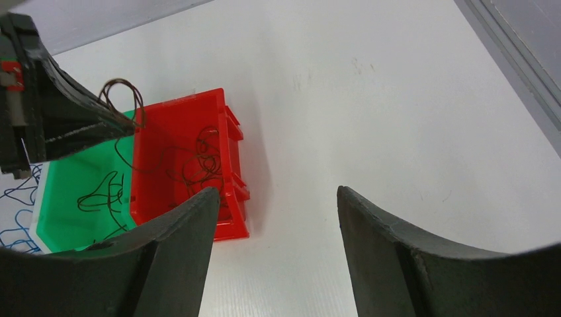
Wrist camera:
The red bin located at 155,141, left of the hand or right of it? Answer: left
How deep is the red bin located at 155,141 relative to the fingertips, in the gripper's pointing direction, in inches? Answer: 6.8
